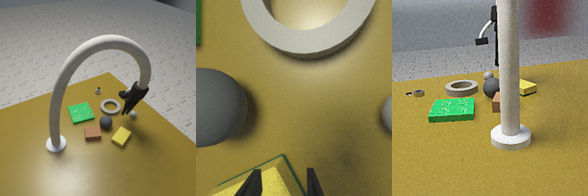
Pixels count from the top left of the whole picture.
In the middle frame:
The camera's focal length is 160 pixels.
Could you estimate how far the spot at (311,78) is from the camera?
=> 6 in
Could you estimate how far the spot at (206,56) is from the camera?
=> 7 in
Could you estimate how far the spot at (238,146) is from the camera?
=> 7 in
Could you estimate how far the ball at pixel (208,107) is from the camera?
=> 4 in
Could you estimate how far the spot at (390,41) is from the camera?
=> 5 in
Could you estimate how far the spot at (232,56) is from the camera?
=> 7 in
